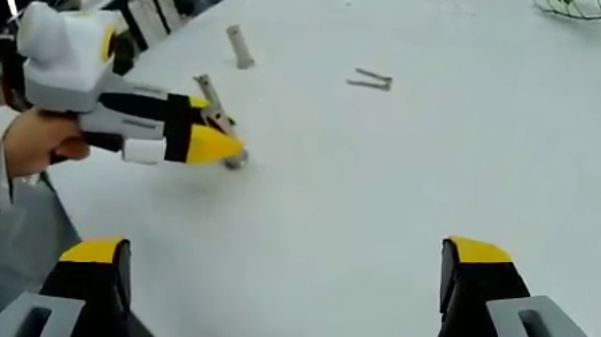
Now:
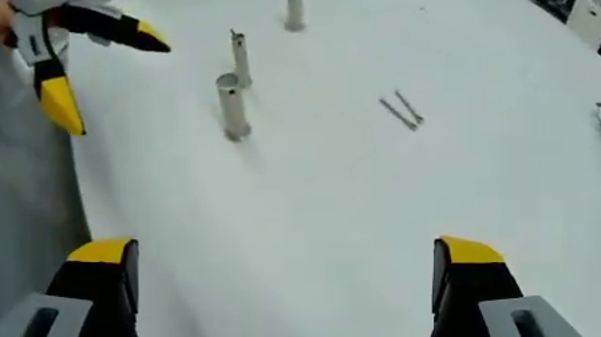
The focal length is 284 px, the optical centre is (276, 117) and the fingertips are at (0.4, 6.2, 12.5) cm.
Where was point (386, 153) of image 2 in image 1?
[373, 116]
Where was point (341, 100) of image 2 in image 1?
[315, 96]
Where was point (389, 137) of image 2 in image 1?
[368, 105]
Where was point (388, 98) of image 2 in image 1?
[353, 77]
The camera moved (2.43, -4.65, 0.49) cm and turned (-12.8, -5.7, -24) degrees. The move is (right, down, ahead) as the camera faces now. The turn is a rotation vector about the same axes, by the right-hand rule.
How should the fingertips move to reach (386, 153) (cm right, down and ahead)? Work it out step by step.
In image 1: (373, 116)
Lens distortion: small
Corrected for the turn = (373, 116) rotated by (12.8, 5.7, 24) degrees = (411, 100)
Disparity in y = 100 - 153 = -53 px
Pixels from centre = 100 - 117 = -17 px
Depth = (focal length * move down - pixels from centre * move ahead) / disparity = (284 * (-4.65) - (-17) * 0.49) / (-53) = (-1320.6 - (-8.33)) / (-53) = -1312.27 / (-53) = 24.8 cm
Right of the camera ≈ 10.0 cm
Down from the camera ≈ 3.3 cm
From the fingertips = (right, down, depth) - fingertips = (10.0, 3.3, 24.8) - (0.4, 6.2, 12.5) = (9.6, -2.9, 12.3) cm
Would closing now pinch that exact spot? no
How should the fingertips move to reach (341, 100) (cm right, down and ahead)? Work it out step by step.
In image 1: (315, 96)
Lens distortion: small
Corrected for the turn = (315, 96) rotated by (12.8, 5.7, 24) degrees = (365, 56)
Disparity in y = 56 - 100 = -44 px
Pixels from centre = 56 - 117 = -61 px
Depth = (focal length * move down - pixels from centre * move ahead) / disparity = (284 * (-4.65) - (-61) * 0.49) / (-44) = (-1320.6 - (-29.89)) / (-44) = -1290.71 / (-44) = 29.3 cm
Right of the camera = (x - centre x) * depth / focal length = (341 - 276) * 29.3 / 284 = 6.7 cm
Down from the camera = (y - centre y) * depth / focal length = (100 - 117) * 29.3 / 284 = -1.8 cm
From the fingertips = (right, down, depth) - fingertips = (6.7, -1.8, 29.3) - (0.4, 6.2, 12.5) = (6.3, -8.0, 16.8) cm
Would closing now pinch that exact spot? no
